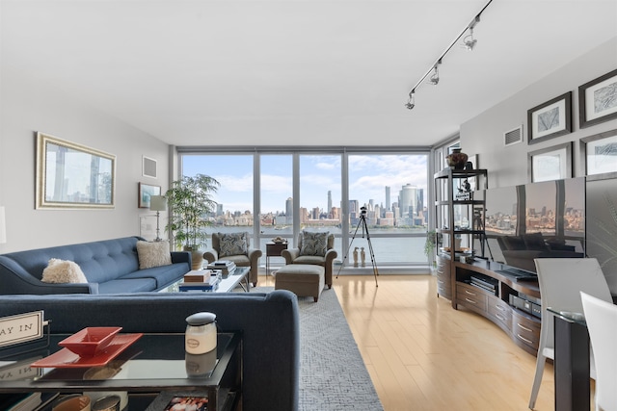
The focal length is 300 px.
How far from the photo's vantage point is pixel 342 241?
611cm

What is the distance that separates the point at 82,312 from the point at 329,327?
2.37 metres

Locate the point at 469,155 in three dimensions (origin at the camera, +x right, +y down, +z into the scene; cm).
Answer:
(239, -74, 445)

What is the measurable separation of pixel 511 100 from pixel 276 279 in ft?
12.0

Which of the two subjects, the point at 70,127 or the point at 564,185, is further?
the point at 70,127

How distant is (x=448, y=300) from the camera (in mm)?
4121

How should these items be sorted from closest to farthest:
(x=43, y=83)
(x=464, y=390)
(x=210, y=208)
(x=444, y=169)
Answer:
(x=464, y=390), (x=43, y=83), (x=444, y=169), (x=210, y=208)

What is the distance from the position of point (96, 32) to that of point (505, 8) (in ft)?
9.45

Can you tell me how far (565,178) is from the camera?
271 centimetres

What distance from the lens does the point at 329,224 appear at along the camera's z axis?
242 inches

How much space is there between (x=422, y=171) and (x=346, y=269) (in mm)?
2546

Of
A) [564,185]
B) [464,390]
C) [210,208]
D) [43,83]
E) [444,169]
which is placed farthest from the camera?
[210,208]

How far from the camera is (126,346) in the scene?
116 centimetres

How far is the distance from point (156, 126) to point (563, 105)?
5.09 meters

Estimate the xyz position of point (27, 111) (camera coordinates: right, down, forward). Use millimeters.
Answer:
(-2705, -910, 2895)

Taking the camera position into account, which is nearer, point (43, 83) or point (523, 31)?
point (523, 31)

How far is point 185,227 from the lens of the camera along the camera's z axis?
18.1ft

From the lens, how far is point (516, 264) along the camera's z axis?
3.08 m

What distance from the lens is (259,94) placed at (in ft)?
11.3

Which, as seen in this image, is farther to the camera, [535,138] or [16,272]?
[535,138]

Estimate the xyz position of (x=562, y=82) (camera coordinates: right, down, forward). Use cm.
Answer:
(239, -116, 282)

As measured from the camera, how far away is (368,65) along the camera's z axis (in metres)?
2.75

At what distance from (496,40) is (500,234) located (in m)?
2.01
